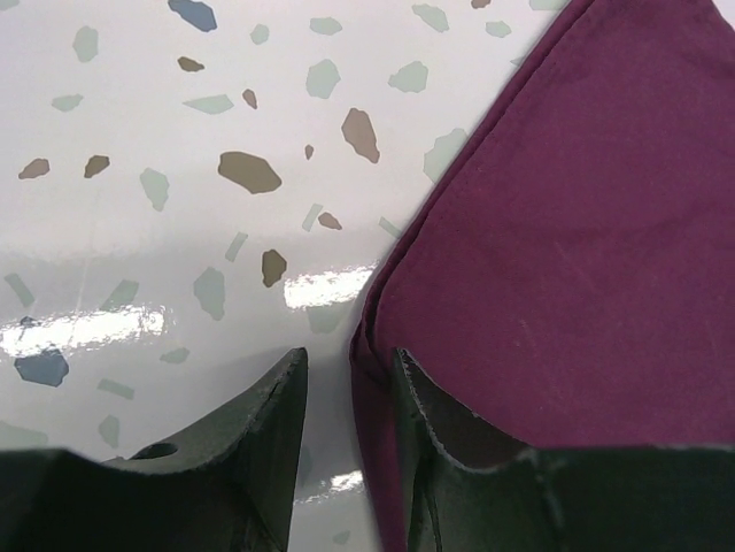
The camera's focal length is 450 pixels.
Judging by eye, pixel (x=408, y=395) is 10 cm from the camera.
In camera coordinates, pixel (x=298, y=361) has a depth of 13 cm.
Pixel (x=32, y=104) is at a depth of 13 cm.
